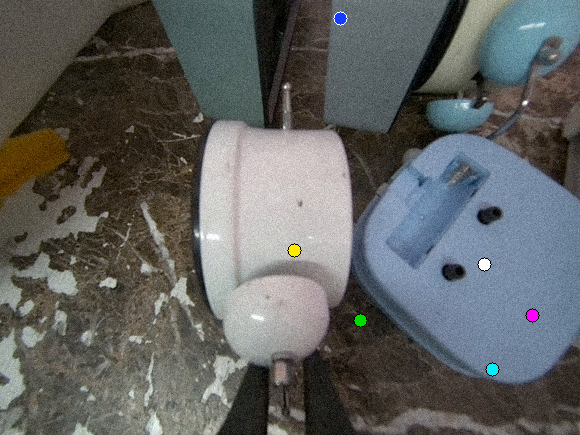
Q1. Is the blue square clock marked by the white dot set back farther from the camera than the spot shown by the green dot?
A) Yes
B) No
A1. B) No

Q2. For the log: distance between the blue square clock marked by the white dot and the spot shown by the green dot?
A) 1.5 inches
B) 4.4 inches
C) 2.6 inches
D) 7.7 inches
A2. C) 2.6 inches

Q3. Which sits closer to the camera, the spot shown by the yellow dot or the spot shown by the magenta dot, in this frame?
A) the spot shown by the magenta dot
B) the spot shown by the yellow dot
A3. B) the spot shown by the yellow dot

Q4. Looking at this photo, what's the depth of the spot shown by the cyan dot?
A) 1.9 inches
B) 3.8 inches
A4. B) 3.8 inches

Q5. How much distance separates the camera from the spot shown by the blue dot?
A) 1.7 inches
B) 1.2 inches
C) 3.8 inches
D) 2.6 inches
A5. C) 3.8 inches

